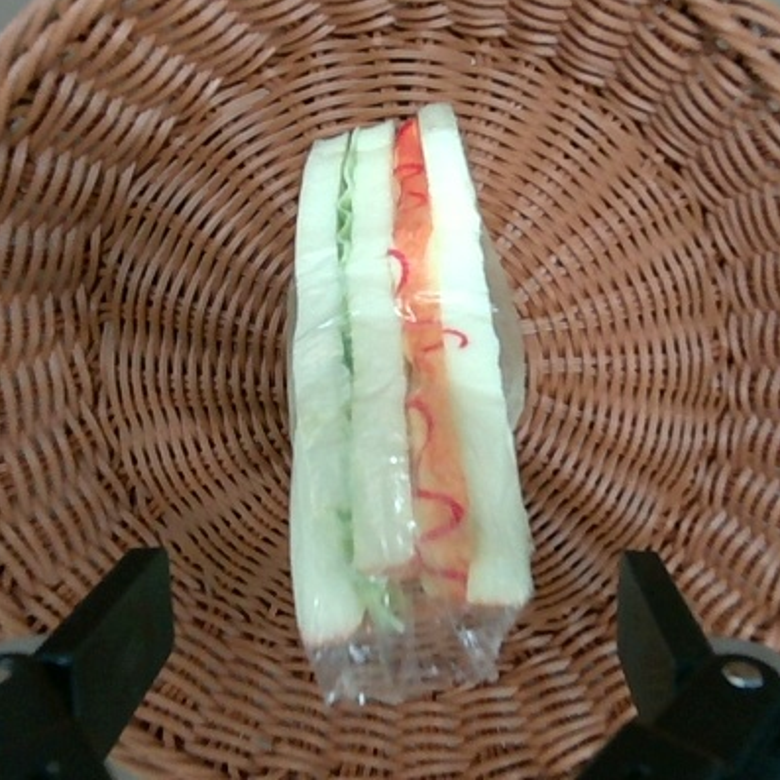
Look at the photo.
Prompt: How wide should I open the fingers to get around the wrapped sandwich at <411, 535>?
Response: approx. 5.3 cm

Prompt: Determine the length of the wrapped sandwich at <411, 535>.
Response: approx. 15.1 cm

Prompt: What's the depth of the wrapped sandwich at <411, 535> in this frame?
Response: approx. 15.3 cm

